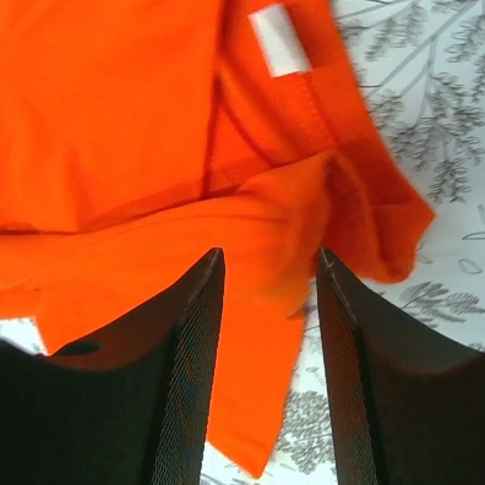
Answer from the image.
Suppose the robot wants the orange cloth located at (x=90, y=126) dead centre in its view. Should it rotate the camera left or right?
Left.

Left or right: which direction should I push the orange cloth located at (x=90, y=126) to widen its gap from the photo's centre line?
Left.

